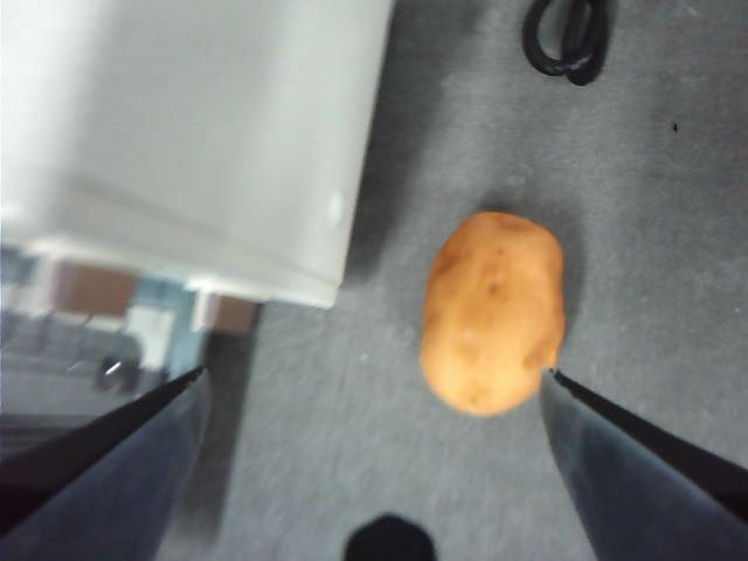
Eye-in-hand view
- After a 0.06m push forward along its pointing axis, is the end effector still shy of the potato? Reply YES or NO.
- YES
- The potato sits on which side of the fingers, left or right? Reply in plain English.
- I'd say right.
